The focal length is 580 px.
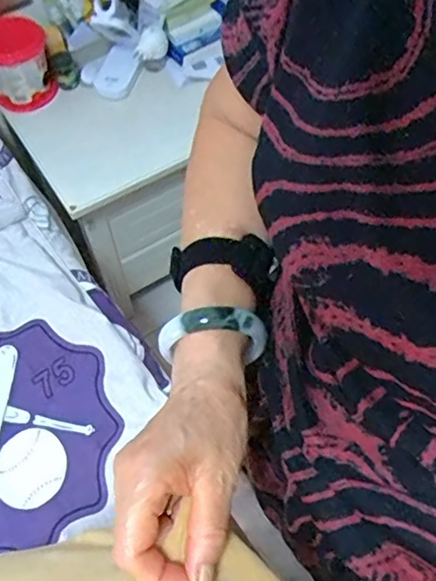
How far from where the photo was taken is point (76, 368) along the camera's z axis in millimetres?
866

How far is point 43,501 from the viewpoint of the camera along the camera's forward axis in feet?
2.521

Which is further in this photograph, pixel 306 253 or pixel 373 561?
pixel 373 561

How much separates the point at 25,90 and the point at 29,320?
21.37 inches

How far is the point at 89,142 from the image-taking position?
3.910ft

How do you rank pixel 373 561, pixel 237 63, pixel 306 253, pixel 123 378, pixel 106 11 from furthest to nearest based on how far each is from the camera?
pixel 106 11
pixel 123 378
pixel 237 63
pixel 373 561
pixel 306 253

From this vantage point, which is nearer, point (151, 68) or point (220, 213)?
point (220, 213)

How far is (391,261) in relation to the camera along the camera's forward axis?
22.5 centimetres

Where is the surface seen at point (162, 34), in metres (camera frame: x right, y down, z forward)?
(-0.118, -0.544, 1.246)

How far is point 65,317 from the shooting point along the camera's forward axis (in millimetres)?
908

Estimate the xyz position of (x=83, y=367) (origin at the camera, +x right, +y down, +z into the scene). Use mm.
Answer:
(-205, 117, 865)

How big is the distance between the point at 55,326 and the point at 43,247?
0.164 meters

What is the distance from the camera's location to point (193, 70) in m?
1.247

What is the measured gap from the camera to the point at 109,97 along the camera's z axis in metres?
1.230

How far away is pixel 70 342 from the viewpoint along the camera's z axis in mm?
885

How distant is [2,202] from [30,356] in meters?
0.314

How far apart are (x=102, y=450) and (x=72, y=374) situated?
130 millimetres

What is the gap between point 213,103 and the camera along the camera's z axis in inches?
17.18

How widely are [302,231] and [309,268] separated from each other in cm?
1.7

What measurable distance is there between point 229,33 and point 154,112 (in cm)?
87.4

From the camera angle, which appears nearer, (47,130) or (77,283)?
(77,283)

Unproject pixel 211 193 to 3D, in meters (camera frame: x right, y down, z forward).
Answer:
(-0.005, -0.067, 0.405)

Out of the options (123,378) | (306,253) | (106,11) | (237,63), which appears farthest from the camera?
(106,11)
